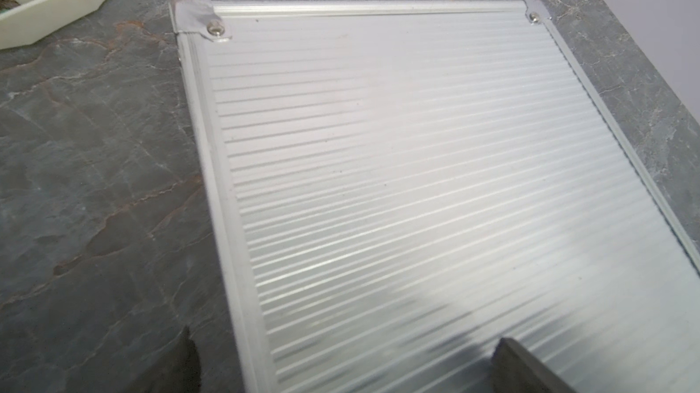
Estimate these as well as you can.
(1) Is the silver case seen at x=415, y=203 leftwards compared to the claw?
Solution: no
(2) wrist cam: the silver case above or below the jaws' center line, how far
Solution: up by 1.3in
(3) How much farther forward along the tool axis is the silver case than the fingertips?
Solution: 1.4in
